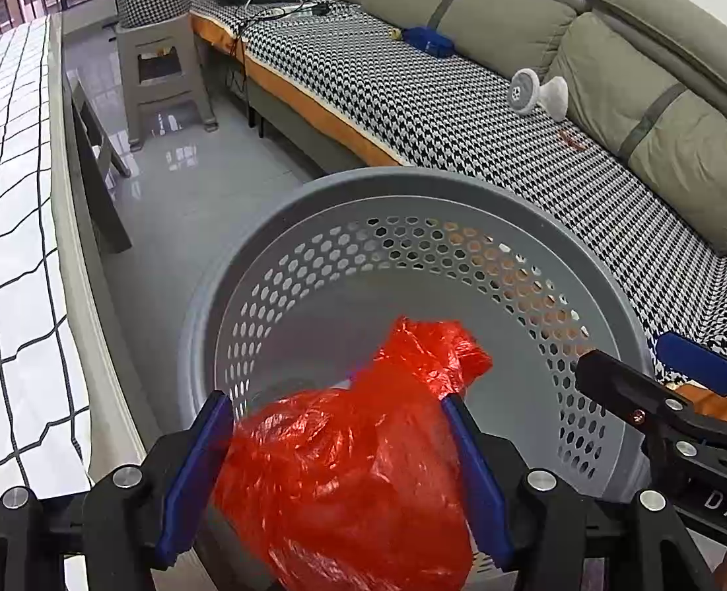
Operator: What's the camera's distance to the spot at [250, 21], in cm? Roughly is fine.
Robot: 109 cm
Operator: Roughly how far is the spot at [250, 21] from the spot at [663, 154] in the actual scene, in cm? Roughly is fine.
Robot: 129 cm
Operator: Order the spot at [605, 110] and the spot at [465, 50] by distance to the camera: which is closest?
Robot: the spot at [605, 110]
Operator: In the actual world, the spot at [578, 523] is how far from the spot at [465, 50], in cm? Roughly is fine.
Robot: 134 cm
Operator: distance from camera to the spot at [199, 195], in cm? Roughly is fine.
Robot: 123 cm
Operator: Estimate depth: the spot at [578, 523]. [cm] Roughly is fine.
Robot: 6 cm
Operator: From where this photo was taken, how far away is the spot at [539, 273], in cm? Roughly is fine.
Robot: 27 cm
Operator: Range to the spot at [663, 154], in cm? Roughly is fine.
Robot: 76 cm
